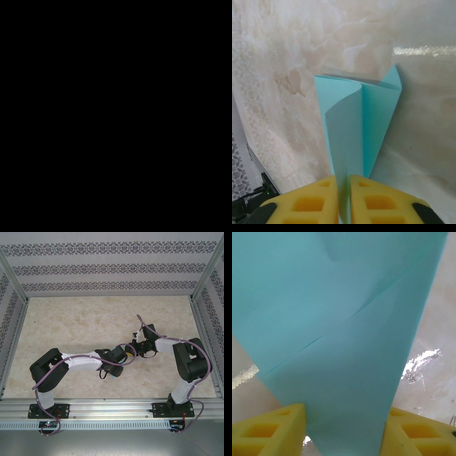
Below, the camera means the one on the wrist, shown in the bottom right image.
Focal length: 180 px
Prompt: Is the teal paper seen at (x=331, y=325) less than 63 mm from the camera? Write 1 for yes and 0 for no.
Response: 0

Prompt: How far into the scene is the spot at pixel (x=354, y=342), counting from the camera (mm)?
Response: 88 mm

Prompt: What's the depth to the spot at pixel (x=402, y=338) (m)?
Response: 0.093 m

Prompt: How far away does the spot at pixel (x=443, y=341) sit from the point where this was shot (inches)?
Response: 3.9 in

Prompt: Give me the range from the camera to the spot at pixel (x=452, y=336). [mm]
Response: 99 mm

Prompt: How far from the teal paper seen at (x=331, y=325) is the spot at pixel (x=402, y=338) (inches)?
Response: 1.4 in

